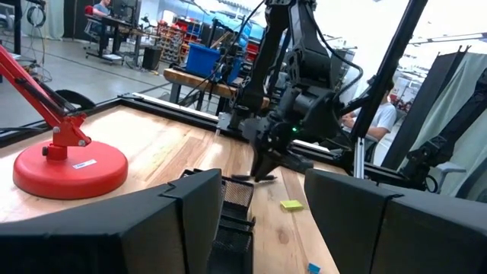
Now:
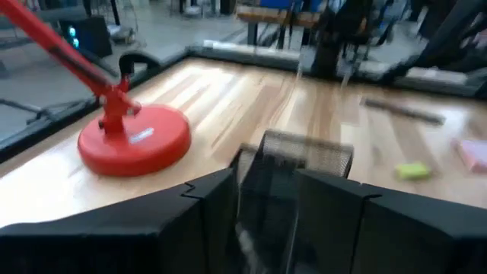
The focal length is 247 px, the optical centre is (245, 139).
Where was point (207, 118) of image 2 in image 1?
[140, 158]
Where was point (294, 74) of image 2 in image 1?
[213, 131]
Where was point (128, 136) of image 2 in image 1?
[71, 164]
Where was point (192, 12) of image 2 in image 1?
[112, 59]
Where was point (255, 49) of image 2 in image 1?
[179, 107]
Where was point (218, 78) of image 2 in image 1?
[149, 125]
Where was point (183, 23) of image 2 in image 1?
[100, 68]
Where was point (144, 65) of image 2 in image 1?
[78, 105]
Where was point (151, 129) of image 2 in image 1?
[94, 161]
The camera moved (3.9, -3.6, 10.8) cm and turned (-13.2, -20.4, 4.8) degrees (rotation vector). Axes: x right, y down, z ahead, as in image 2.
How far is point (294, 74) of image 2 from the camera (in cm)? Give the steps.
Same point in image 1: (213, 131)
Lens distortion: small
Corrected for the turn = (213, 131) rotated by (13.2, 20.4, -4.8) degrees = (300, 70)
Disparity in x = 300 - 294 = 6 px, too small to triangulate
Depth ≈ 62.8 cm
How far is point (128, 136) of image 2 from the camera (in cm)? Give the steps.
Same point in image 1: (71, 164)
Lens distortion: small
Corrected for the turn = (71, 164) rotated by (13.2, 20.4, -4.8) degrees = (180, 116)
Disparity in x = 180 - 128 = 52 px
Pixels from centre = 180 - 245 = -65 px
Depth = (focal length × move right - pixels from centre × move ahead) / disparity = (247 × 3.9 - (-65) × 10.8) / 52 = (963.3 - (-702)) / 52 = 1665.3 / 52 = 32.0 cm
